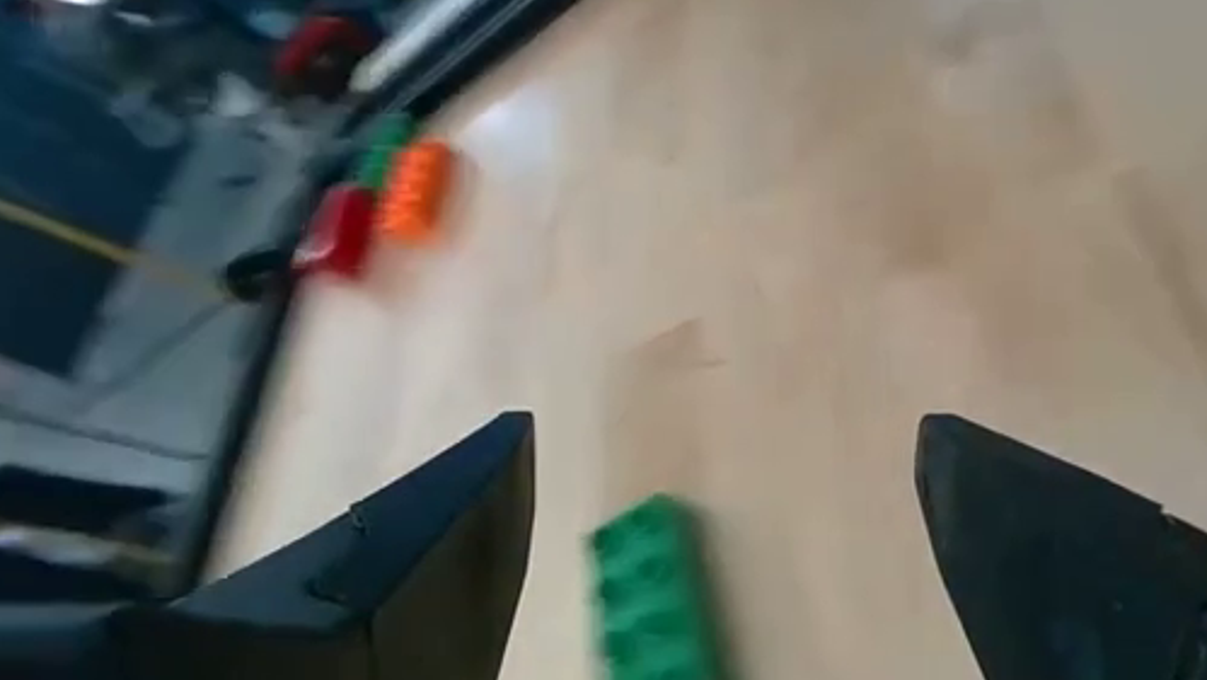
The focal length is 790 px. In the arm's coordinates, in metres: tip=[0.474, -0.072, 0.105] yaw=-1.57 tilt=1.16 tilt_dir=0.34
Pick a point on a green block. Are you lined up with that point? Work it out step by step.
Green block: pixel (661, 647)
Spot straight below the gripper: (1002, 654)
Error right in the image ≈ -0.081 m
Error up in the image ≈ 0.013 m
Image right, in the arm's axes = (cos(yaw), sin(yaw)) = (cos(-1.57), sin(-1.57)) = (0.001, -1.000)
Image up, in the arm's axes = (-sin(yaw), cos(yaw)) = (1.000, 0.001)
Move = error right × image right + error up × image up = -0.081 × (0.001, -1.000) + 0.013 × (1.000, 0.001) = (0.013, 0.081) m
Target = tip + move = (0.474, -0.072) + (0.013, 0.081) = (0.487, 0.009) m
Length of the move = √(0.013² + 0.081²) = 0.082 m
Lined up (within 0.02 m)? 0.082 ≥ 0.02, so no
